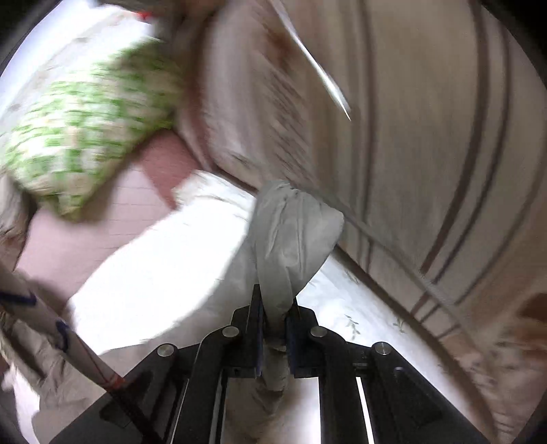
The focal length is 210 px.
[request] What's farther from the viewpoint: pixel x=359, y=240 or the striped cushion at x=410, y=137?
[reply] Pixel x=359, y=240.
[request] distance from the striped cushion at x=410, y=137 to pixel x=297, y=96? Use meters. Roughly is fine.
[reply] Roughly 0.10 m.
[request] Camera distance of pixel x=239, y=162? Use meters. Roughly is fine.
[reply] Roughly 0.32 m.
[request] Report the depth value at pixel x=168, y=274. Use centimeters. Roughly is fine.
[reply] Roughly 28 cm.
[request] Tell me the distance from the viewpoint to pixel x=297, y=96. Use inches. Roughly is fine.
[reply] Roughly 6 in.
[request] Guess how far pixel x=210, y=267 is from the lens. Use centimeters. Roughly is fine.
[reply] Roughly 27 cm.
